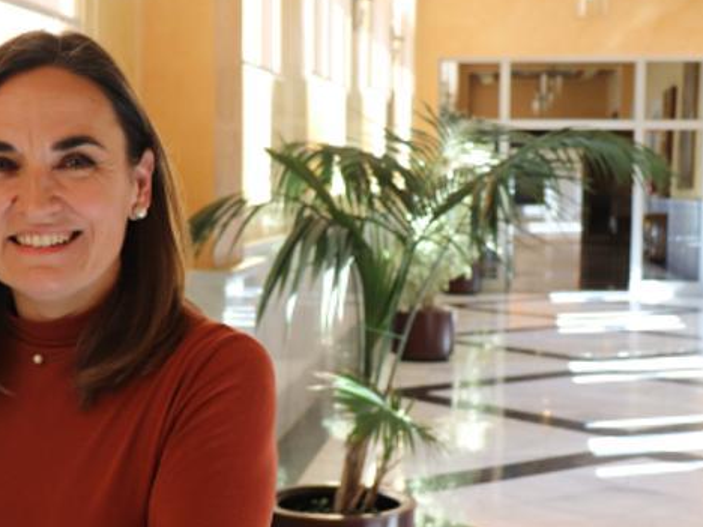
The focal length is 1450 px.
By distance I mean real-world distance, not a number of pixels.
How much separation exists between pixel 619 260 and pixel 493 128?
526 inches

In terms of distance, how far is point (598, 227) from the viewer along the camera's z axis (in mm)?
17922

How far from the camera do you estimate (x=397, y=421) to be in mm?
4053

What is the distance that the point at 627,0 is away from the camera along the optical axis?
55.6ft

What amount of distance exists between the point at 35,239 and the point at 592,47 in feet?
52.5

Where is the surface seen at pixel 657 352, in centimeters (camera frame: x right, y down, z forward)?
(239, 69, 1140)

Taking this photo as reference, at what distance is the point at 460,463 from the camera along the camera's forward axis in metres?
6.91

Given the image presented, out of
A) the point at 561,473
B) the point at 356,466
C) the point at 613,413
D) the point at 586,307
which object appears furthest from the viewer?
the point at 586,307

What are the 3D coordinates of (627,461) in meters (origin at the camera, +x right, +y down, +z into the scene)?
(1.32, 0.95, 6.98)

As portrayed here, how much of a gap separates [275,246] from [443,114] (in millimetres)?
1866

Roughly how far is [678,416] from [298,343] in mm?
2252

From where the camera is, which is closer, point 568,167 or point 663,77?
point 568,167

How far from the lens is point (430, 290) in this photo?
500 cm

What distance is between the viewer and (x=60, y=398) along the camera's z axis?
5.07 feet

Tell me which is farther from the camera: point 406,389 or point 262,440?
point 406,389

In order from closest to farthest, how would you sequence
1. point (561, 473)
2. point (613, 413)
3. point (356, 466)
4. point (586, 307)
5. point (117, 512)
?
point (117, 512)
point (356, 466)
point (561, 473)
point (613, 413)
point (586, 307)

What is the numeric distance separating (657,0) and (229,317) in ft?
40.4

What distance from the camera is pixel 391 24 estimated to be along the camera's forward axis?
47.7 ft

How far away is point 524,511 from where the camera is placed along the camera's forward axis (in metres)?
5.88

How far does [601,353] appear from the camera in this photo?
11.3 meters

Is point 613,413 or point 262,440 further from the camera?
point 613,413

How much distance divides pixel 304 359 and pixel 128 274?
21.4 feet

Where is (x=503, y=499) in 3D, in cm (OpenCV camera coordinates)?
(64, 100, 612)
